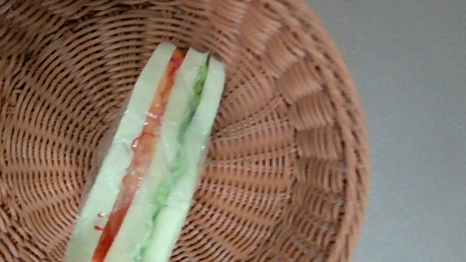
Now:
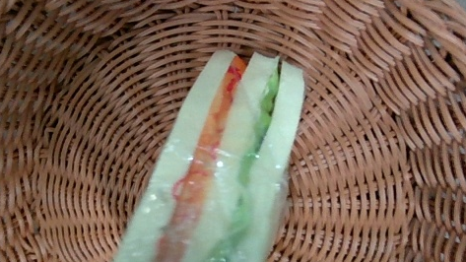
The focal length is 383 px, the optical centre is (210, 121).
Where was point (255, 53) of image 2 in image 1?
[191, 48]
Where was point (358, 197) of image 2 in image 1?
[256, 162]
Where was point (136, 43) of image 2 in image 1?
[97, 28]
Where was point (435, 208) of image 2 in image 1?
[308, 173]
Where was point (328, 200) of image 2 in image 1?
[234, 163]
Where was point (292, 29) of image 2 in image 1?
[219, 31]
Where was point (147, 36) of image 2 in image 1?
[106, 24]
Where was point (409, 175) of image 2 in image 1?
[294, 149]
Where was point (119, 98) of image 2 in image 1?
[79, 70]
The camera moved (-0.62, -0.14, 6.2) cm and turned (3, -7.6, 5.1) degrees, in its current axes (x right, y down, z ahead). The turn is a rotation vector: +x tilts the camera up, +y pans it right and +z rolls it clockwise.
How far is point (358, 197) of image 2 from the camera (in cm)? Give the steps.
Same point in image 1: (256, 162)
Lens distortion: small
Without the rotation = (256, 162) rotated by (-3, 7.6, -5.1) degrees = (314, 177)
Shift in x = 314 - 358 = -44 px
Pixels from centre = 314 - 210 = 104 px
Depth = (focal length · move right - pixels from centre · move ahead) / shift = (383 · (-0.62) - 104 · 6.2) / (-44) = (-237.46 - 644.8) / (-44) = -882.26 / (-44) = 20.1 cm
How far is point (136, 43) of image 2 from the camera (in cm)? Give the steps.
Same point in image 1: (97, 28)
Lens distortion: small
Without the rotation = (97, 28) rotated by (-3, 7.6, -5.1) degrees = (145, 59)
Shift in y = 59 - 43 = 16 px
Pixels from centre = 59 - 121 = -62 px
Depth = (focal length · move down - pixels from centre · move ahead) / shift = (383 · (-0.14) - (-62) · 6.2) / 16 = (-53.62 - (-384.4)) / 16 = 330.78 / 16 = 20.7 cm
